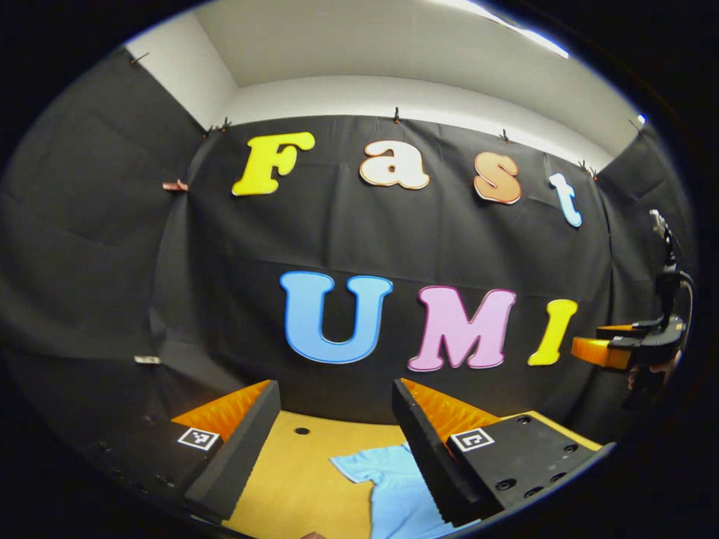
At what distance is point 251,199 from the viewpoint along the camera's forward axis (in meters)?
0.73

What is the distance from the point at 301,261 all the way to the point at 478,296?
57.7 centimetres

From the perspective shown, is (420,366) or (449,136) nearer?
(420,366)

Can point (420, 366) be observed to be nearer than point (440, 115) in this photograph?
Yes

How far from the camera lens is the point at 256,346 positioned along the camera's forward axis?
2.230 feet

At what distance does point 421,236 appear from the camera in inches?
29.47

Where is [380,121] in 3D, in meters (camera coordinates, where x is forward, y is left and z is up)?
(0.849, -0.099, 0.715)

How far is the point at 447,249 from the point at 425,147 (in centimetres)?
48.8

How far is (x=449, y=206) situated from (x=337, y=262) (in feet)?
1.46

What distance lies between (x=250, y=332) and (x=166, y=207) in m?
0.56

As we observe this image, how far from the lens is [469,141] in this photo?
83.9 cm

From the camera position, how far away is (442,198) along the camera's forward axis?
0.78 m

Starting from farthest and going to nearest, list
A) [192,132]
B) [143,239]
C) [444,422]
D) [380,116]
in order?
[380,116], [192,132], [143,239], [444,422]

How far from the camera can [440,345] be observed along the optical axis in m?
0.70

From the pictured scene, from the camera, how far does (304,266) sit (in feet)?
2.28

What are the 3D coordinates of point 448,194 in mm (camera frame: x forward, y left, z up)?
(787, -319, 304)

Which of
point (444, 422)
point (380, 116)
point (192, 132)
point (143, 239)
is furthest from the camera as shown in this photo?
point (380, 116)

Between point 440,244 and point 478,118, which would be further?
point 478,118

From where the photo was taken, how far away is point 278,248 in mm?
702

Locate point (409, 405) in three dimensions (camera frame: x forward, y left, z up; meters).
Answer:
(0.107, -0.028, -0.081)

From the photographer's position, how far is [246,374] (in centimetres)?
68.5

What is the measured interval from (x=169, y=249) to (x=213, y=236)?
16.2cm

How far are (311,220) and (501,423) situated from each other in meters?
0.74
